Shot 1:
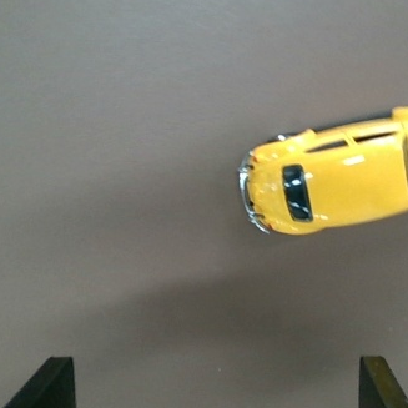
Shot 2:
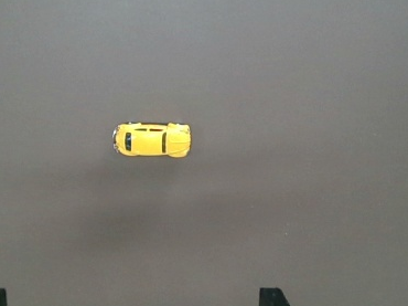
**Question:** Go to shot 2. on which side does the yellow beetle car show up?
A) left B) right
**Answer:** A)

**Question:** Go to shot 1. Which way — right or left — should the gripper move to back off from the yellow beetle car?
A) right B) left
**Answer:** B)

